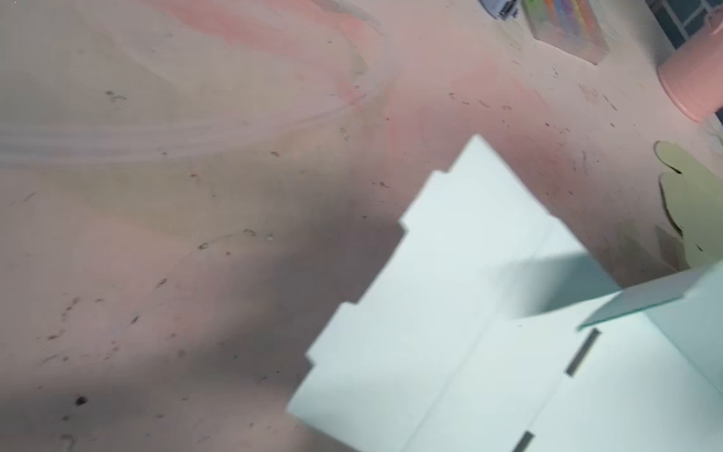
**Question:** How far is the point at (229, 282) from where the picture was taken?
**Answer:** 197 millimetres

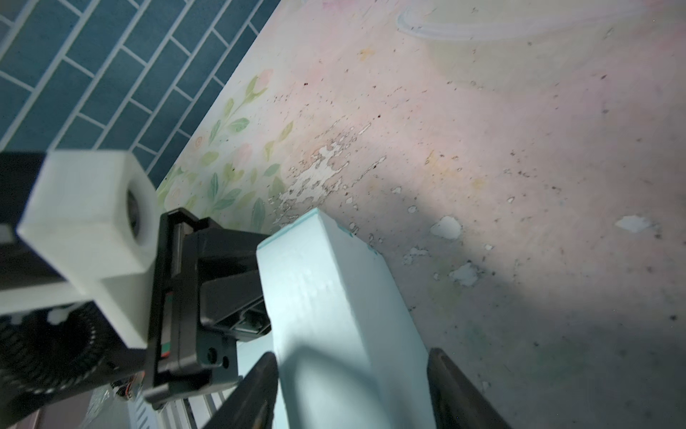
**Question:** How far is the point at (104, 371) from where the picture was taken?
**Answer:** 135 millimetres

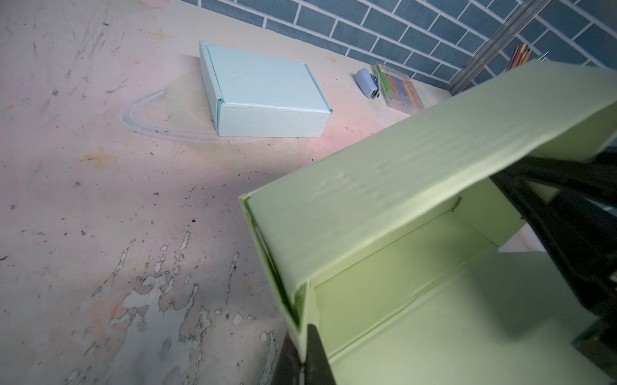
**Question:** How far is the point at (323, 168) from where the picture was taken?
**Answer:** 81 millimetres

